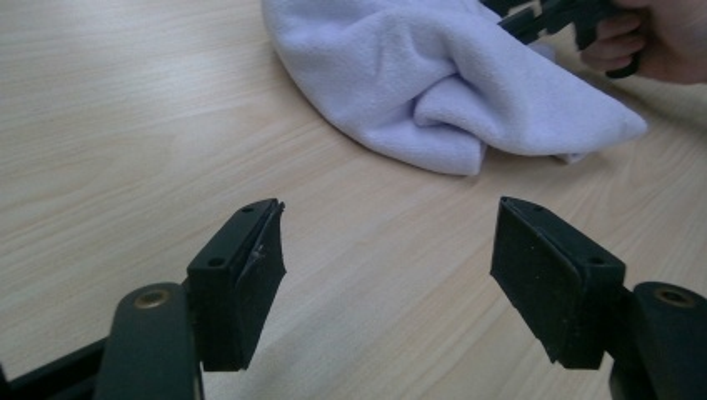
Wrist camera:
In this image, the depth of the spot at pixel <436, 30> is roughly 19.9 cm.
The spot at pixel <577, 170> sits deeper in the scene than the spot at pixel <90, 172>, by 7.9 cm.
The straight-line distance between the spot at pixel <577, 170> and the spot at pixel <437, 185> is 11.3 cm.
